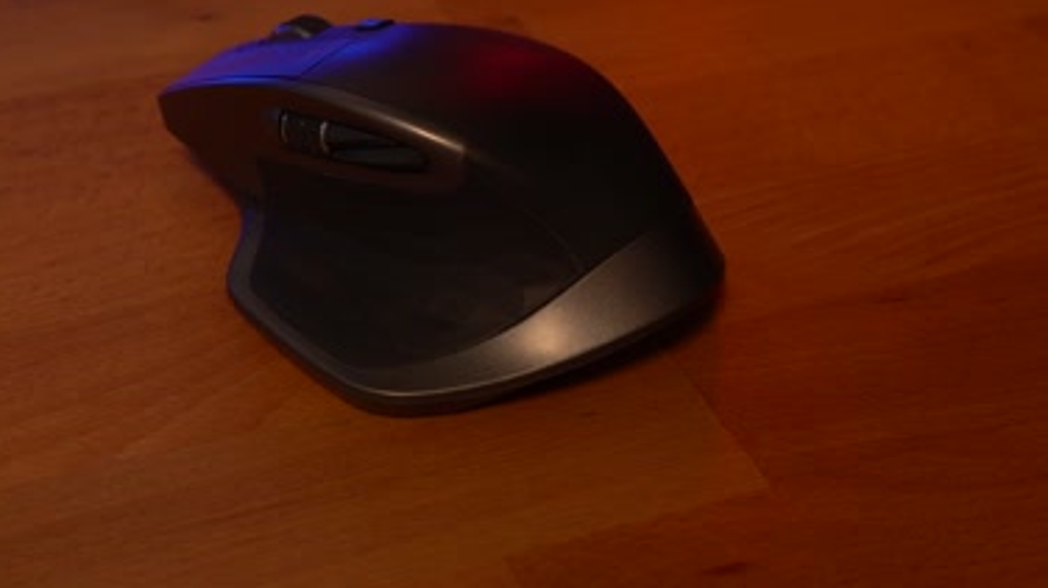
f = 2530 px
1. Find the distance between the black computer mouse near (x=438, y=207) and the camera. Reply in plain English.
Close to 19.0 inches.
2. need distance the spot at (x=712, y=149) to the spot at (x=712, y=486)
Reply in plain English.
4.3 inches or so.
3. Tell me the distance between the spot at (x=500, y=190) and the black computer mouse near (x=438, y=207). Reply in plain English.
roughly 0.6 inches
